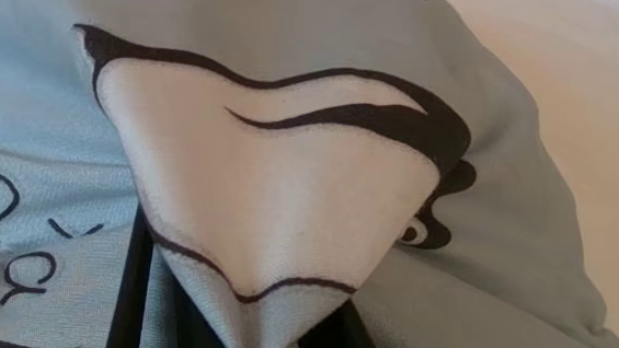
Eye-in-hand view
Length of the straight line joining the surface at [617, 114] and the surface at [582, 170]? No need to be exact.

Roughly 62 millimeters

Distance of the surface at [582, 170] from the lens? No need to be exact.

Roughly 480 millimeters

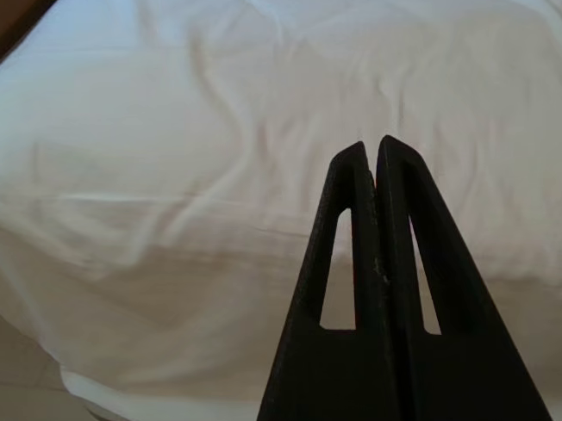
Length of the straight line joining the surface at [202, 277] and the surface at [505, 7]? No need to be exact.

Roughly 381 millimeters

Distance of the surface at [270, 142] from the lens? No need to be exact.

Roughly 418 millimeters

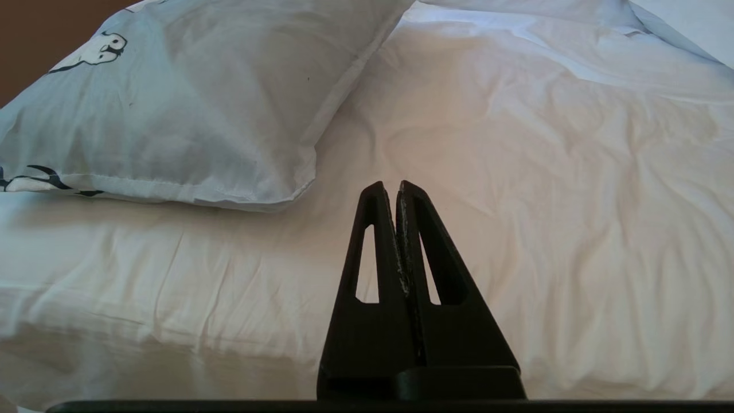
Length of the straight line joining the surface at [420, 49] and the surface at [300, 98]? No need to be exact.

Roughly 444 millimeters

Distance of the surface at [314, 358] from the lens? No need to be exact.

Roughly 312 millimeters

